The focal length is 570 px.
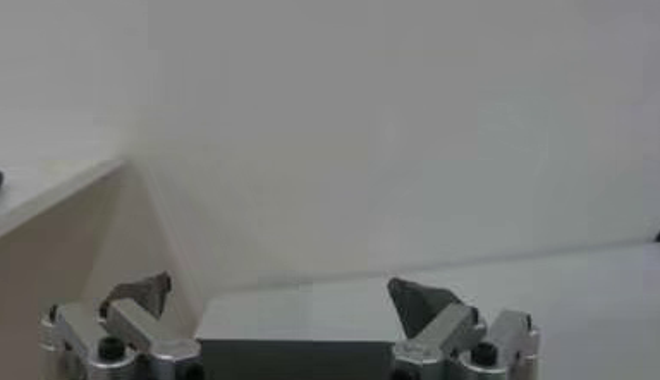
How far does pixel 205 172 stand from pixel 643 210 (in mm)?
530

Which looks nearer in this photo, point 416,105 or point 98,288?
point 416,105

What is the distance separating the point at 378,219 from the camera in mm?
715

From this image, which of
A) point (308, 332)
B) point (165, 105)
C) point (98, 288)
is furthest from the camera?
point (98, 288)

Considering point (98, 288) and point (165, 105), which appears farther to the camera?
point (98, 288)

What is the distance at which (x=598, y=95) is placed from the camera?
2.250 ft

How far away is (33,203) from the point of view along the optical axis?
459 mm

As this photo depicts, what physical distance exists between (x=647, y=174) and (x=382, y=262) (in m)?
0.327

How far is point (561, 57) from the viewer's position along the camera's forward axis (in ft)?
2.204

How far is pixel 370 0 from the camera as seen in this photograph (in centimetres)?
64.3

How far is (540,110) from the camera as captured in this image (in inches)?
27.05

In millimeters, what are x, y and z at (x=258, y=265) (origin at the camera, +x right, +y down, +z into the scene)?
(-93, 96, 728)

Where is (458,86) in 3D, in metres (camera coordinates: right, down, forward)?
(0.147, -0.121, 0.675)

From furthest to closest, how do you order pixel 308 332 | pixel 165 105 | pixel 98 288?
1. pixel 98 288
2. pixel 165 105
3. pixel 308 332

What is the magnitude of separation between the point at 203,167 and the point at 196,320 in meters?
0.209

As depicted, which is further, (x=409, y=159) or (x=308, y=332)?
(x=409, y=159)

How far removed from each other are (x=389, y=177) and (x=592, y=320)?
0.256 meters

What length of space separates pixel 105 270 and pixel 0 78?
279 mm

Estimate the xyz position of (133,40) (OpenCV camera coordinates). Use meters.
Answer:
(-0.235, -0.178, 0.641)

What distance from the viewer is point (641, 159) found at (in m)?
0.709

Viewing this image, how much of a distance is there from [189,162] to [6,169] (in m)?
0.219

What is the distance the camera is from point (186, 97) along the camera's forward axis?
26.14 inches

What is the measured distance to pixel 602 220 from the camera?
28.61 inches
